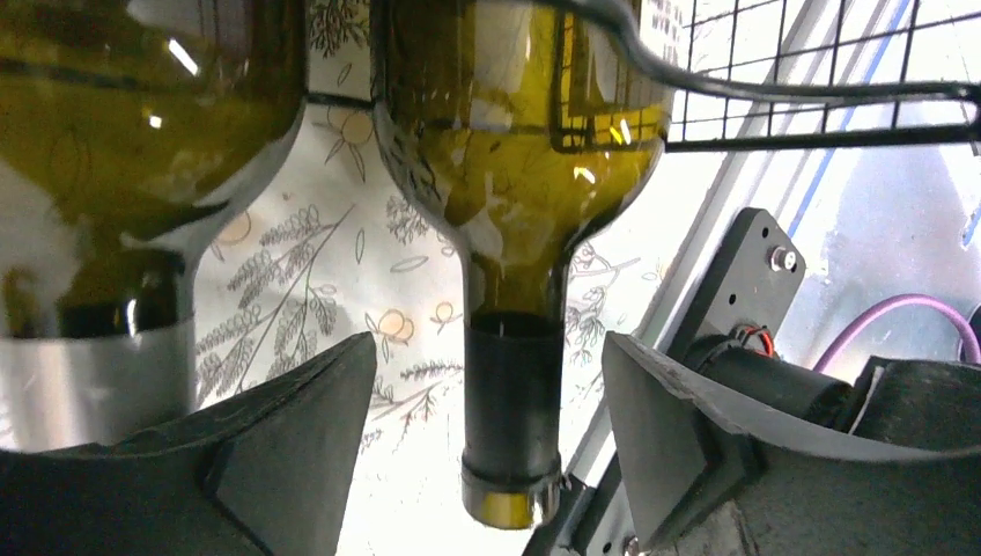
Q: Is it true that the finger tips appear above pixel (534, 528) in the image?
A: Yes.
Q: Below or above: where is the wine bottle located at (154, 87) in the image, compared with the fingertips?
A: In the image, the wine bottle located at (154, 87) is above the fingertips.
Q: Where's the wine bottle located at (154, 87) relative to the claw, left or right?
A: Should be left.
